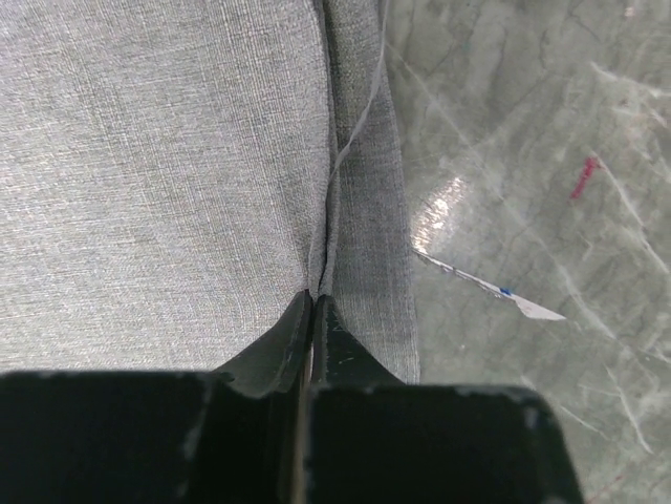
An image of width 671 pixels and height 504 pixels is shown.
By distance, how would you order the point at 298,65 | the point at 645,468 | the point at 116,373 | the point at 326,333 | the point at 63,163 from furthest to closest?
the point at 645,468, the point at 63,163, the point at 298,65, the point at 326,333, the point at 116,373

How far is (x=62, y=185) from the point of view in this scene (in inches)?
5.80

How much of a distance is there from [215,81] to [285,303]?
8.1cm

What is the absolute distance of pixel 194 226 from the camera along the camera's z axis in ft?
0.486

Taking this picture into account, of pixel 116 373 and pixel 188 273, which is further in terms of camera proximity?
pixel 188 273

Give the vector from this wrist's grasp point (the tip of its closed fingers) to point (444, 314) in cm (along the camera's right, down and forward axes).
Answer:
(4.9, 0.5, 1.0)

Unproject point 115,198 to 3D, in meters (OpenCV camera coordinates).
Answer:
(-0.079, -0.020, 0.147)

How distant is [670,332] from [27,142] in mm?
245

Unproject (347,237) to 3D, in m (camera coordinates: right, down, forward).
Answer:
(0.005, -0.006, 0.145)

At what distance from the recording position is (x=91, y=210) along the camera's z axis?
0.150 m

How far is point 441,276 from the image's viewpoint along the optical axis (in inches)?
6.02

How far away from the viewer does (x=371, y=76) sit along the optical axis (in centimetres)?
12.5

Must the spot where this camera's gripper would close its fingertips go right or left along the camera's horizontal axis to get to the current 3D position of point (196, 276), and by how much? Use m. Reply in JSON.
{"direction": "left", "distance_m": 0.047}

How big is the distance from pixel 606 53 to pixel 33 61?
0.179 m

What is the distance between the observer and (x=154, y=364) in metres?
0.175

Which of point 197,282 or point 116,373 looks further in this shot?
point 197,282

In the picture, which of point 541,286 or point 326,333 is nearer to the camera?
point 326,333

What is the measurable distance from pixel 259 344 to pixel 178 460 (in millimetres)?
64

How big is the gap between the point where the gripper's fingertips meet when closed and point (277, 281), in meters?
0.018

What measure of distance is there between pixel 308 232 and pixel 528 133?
0.079 meters

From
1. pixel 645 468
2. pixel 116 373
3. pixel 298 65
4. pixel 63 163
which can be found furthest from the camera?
pixel 645 468

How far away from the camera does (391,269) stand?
0.149 metres

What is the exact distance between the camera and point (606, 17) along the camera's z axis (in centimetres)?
11.8

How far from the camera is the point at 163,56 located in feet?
0.417

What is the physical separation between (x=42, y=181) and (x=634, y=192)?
20.7 cm

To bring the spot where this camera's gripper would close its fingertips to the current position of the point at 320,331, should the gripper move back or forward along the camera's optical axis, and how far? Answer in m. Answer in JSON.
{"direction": "back", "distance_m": 0.044}

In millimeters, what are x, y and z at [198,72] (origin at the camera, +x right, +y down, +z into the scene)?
(-42, -57, 128)
